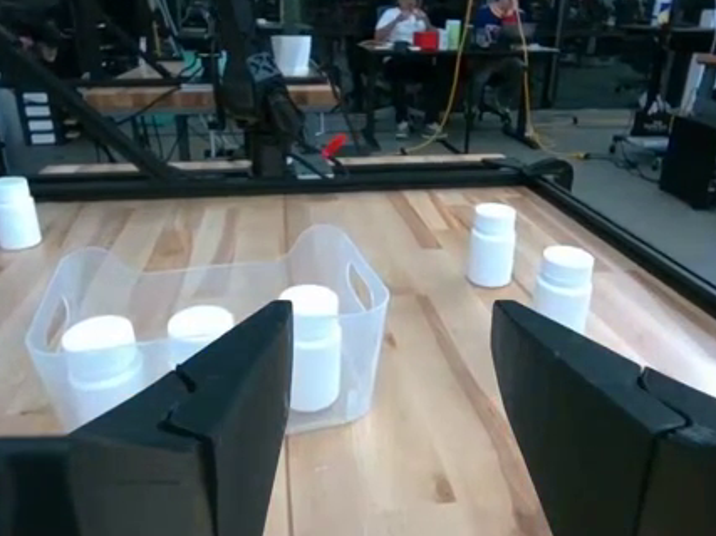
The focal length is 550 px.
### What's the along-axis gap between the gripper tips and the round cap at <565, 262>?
The round cap at <565, 262>: 26.8 cm.

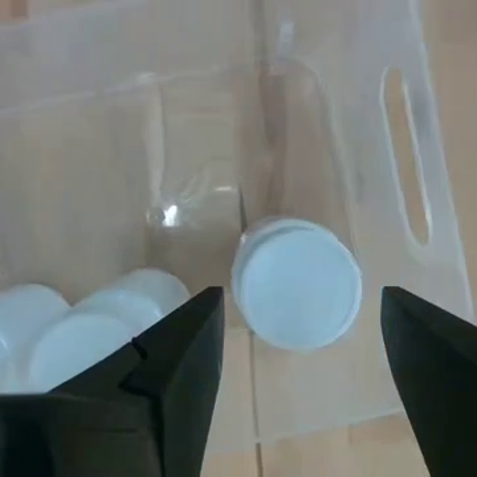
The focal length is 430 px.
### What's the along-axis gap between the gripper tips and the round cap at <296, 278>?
The round cap at <296, 278>: 1.6 cm.

